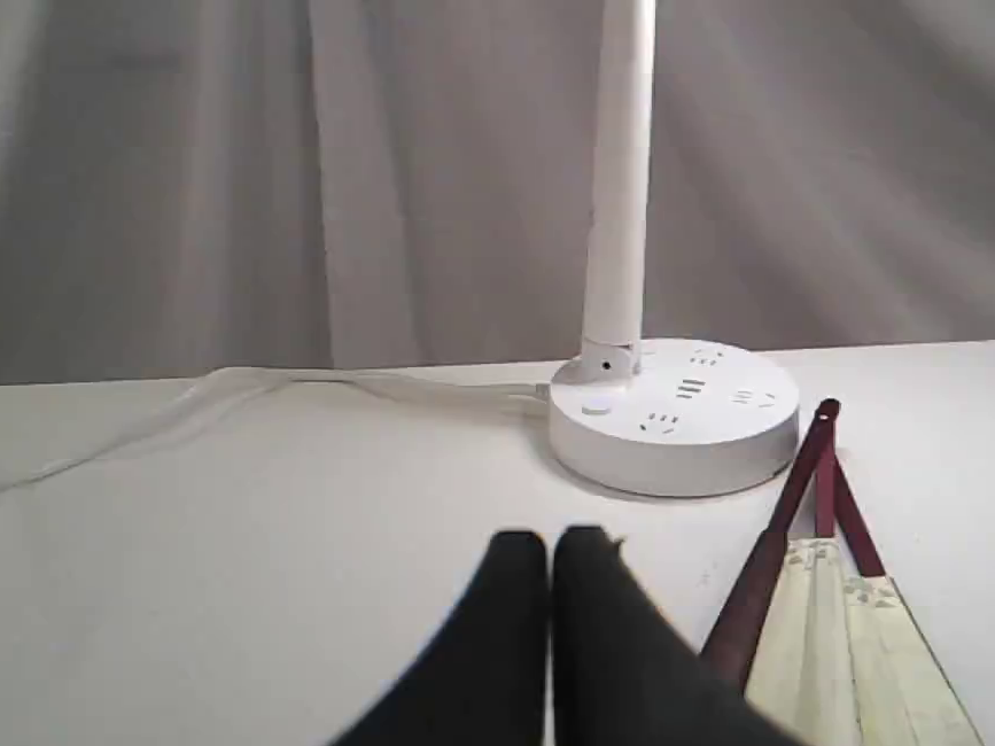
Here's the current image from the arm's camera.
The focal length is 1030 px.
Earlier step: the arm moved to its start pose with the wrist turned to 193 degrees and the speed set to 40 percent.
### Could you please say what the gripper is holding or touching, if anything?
Nothing that can be seen

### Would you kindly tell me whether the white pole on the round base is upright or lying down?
Upright

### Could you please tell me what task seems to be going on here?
The robot seems to be getting ready to handle the item with dark red ribs and cream panels on the white table.

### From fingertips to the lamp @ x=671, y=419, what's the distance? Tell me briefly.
Distance from the fingertips to the lamp @ x=671, y=419: 445 millimeters.

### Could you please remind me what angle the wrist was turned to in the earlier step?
The wrist was turned to 193 degrees.

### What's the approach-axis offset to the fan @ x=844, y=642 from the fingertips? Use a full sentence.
Depth-wise, along the approach, the fan @ x=844, y=642 lies in front of the fingers by 264 millimeters.

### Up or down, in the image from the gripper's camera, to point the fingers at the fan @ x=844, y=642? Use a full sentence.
Judging by the wrist camera, the tool tip reaches alignment with the fan @ x=844, y=642 by moving down.

